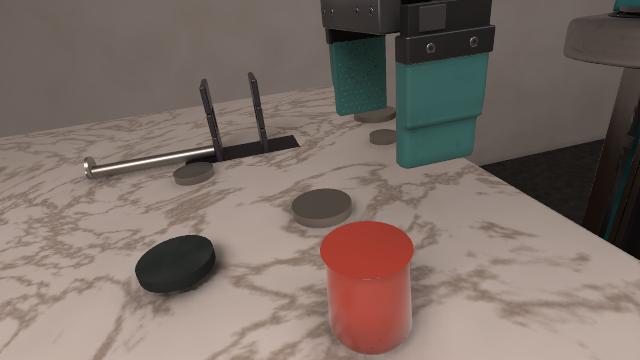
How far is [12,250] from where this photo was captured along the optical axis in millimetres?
528

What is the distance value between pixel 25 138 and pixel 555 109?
301.6cm

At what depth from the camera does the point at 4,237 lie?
1.852ft

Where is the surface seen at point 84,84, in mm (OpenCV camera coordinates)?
(-1167, -473, 1760)

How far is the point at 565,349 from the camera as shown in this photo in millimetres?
299

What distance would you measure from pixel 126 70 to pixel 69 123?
15.96 inches

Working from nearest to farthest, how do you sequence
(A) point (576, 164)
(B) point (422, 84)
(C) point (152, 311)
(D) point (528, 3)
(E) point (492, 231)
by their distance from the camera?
(B) point (422, 84)
(C) point (152, 311)
(E) point (492, 231)
(D) point (528, 3)
(A) point (576, 164)

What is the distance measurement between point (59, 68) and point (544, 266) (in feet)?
6.864

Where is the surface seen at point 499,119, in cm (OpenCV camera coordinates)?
(125.0, -42.1, 247.5)

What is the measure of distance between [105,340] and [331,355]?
0.755ft

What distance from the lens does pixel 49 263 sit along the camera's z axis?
1.601ft

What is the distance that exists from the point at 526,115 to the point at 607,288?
2.532m

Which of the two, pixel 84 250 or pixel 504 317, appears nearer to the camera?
pixel 504 317

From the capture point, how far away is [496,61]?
2.284 meters

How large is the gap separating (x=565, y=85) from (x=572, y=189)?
2.642ft

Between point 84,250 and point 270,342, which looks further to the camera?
point 84,250

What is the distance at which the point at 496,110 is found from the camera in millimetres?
2438

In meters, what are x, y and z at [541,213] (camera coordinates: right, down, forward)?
(0.296, 0.045, 0.474)

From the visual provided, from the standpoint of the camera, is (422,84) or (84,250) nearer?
(422,84)

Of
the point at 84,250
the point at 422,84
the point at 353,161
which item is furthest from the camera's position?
the point at 353,161

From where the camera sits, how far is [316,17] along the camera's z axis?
6.245ft

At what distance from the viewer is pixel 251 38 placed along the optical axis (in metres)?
1.866

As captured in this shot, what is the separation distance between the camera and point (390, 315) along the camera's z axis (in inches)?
11.61
